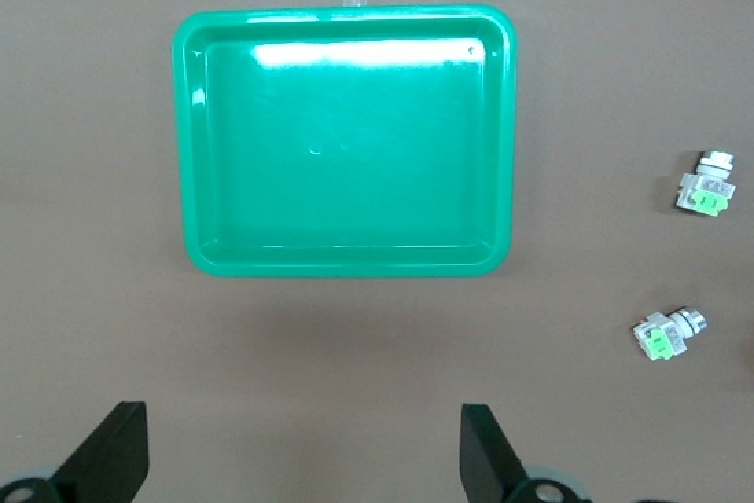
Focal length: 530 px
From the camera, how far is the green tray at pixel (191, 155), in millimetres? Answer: approximately 534 mm
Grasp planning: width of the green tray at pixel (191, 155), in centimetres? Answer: approximately 33.2 cm
